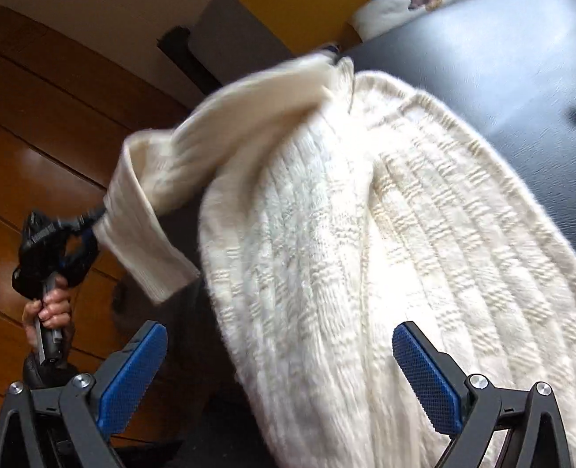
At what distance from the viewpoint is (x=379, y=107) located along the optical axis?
23.2 centimetres

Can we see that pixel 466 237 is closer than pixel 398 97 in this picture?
Yes

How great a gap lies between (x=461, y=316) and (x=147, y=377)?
0.495ft

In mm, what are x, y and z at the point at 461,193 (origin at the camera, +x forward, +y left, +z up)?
(140, -108, 25)

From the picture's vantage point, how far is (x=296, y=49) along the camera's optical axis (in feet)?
2.751

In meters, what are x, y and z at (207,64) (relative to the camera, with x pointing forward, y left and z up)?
(0.981, 0.344, 0.749)

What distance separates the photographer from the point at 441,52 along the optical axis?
7.91 inches

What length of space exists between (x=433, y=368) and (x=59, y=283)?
0.412 metres

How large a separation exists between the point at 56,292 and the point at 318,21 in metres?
1.037

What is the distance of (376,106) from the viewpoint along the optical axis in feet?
0.779

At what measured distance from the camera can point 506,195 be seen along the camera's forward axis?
117mm

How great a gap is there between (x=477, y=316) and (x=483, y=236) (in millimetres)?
45

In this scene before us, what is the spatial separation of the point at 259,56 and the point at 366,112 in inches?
35.33

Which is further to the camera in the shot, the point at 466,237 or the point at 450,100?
the point at 450,100

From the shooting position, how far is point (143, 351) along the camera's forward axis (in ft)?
0.280

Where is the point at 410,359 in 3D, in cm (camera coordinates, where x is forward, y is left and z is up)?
(9.0, -4.9, -4.9)

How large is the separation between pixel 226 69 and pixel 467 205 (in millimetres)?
1151

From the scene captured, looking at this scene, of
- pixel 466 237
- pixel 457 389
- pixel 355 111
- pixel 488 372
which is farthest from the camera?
pixel 355 111

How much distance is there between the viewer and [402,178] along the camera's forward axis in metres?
0.179

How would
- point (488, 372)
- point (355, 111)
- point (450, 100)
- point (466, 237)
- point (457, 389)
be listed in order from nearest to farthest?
point (457, 389)
point (488, 372)
point (466, 237)
point (450, 100)
point (355, 111)

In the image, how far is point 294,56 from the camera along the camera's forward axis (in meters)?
0.862

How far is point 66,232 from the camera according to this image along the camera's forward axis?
260 millimetres

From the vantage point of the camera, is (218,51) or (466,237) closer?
(466,237)
